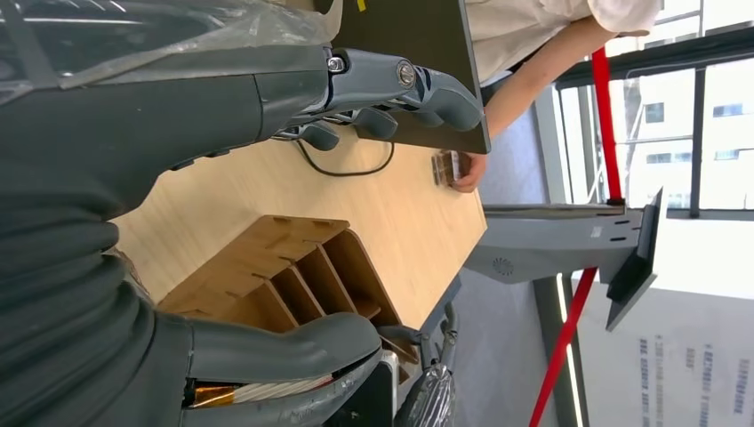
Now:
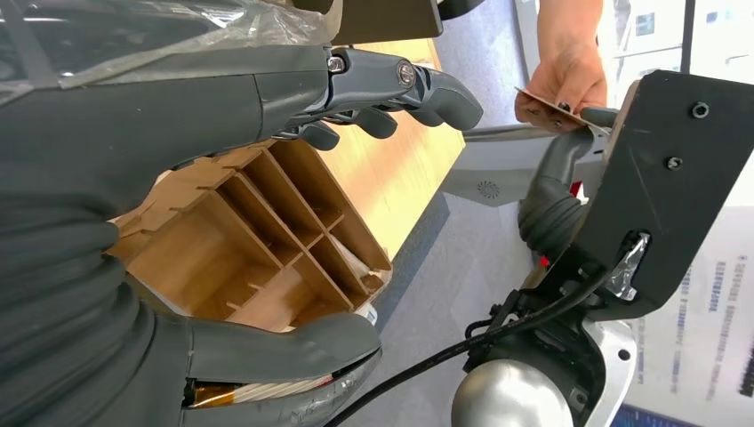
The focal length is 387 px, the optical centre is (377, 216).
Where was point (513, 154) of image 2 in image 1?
[529, 233]
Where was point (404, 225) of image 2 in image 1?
[425, 306]
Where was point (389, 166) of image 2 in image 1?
[415, 248]
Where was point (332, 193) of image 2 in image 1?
[373, 286]
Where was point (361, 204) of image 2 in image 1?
[388, 284]
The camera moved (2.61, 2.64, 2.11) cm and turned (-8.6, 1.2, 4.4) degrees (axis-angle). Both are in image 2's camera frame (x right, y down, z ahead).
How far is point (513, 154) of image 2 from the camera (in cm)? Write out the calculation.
Same point in image 1: (529, 233)
Lens distortion: small
Corrected for the turn = (529, 233) rotated by (8.6, -1.2, -4.4) degrees = (519, 163)
Disparity in y = 163 - 154 = 9 px, too small to triangulate
Depth: about 113.8 cm
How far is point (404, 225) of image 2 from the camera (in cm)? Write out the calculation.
Same point in image 1: (425, 306)
Lens distortion: small
Corrected for the turn = (425, 306) rotated by (8.6, -1.2, -4.4) degrees = (420, 243)
Disparity in y = 243 - 225 = 18 px
Pixels from centre = 243 - 216 = 27 px
Depth = (focal length * move down - pixels from centre * move ahead) / disparity = (387 * 2.64 - 27 * 2.11) / 18 = (1021.68 - 56.97) / 18 = 964.71 / 18 = 53.6 cm
